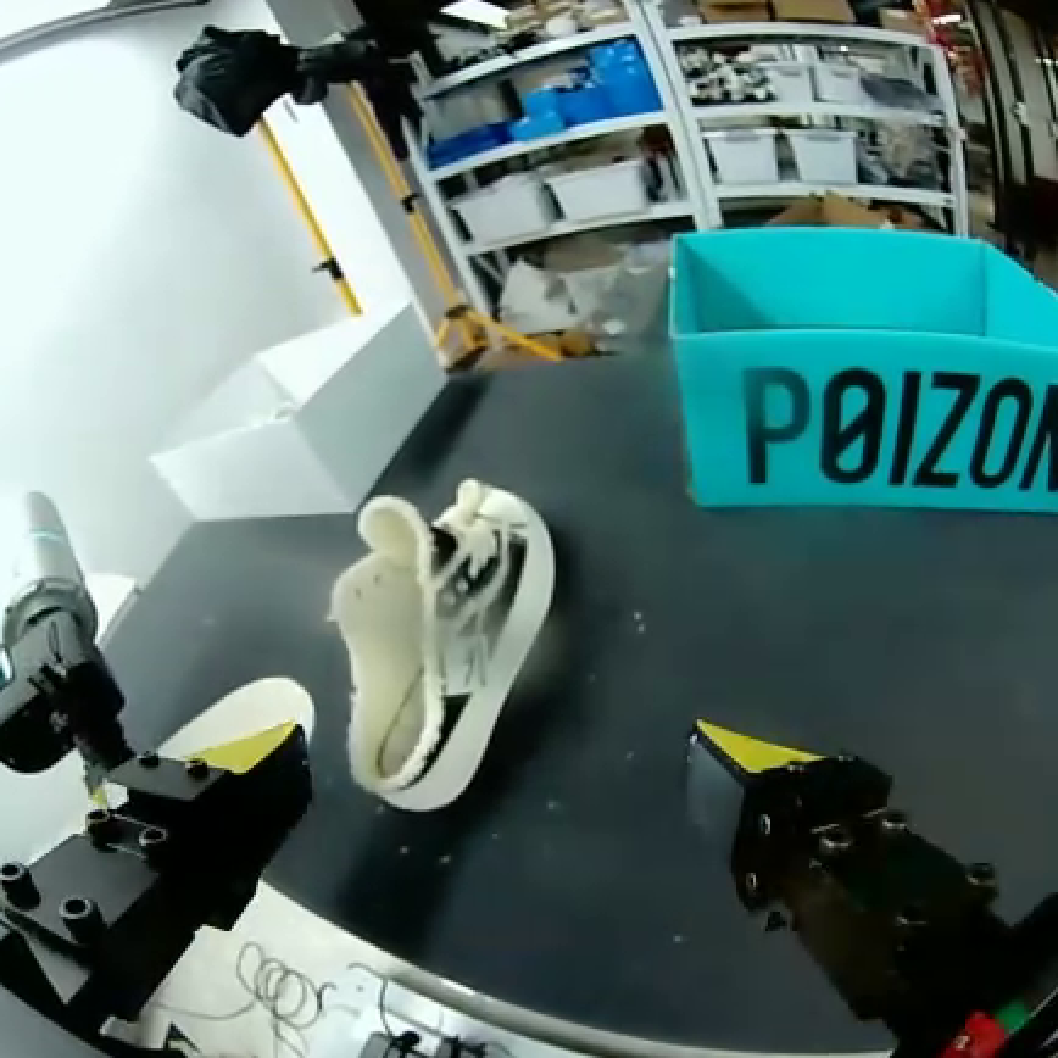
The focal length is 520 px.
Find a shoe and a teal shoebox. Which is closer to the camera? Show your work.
Shoe: pixel (440, 610), depth ≈ 29.7 cm
Teal shoebox: pixel (856, 366), depth ≈ 26.3 cm
Compare the depths: 26.3 < 29.7
Closer to the camera: teal shoebox
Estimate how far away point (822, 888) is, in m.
0.05
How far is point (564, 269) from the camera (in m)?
2.30
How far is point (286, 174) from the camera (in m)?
1.19
